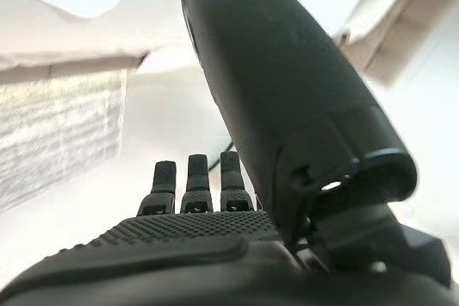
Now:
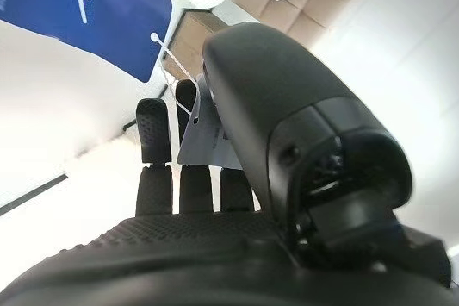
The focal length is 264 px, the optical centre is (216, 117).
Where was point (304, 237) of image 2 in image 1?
on the gripper
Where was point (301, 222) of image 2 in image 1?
on the gripper
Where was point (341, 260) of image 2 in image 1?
on the gripper
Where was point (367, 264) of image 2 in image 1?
on the gripper
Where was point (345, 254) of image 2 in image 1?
on the gripper
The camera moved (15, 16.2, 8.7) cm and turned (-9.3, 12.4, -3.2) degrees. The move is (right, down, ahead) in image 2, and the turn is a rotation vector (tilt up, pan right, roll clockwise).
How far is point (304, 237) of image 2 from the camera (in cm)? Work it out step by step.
In image 1: it moves with the camera, so can't triangulate
Depth by eye ≈ 5.4 cm
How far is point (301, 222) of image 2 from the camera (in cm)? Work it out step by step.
In image 1: it moves with the camera, so can't triangulate
Depth by eye ≈ 5.4 cm
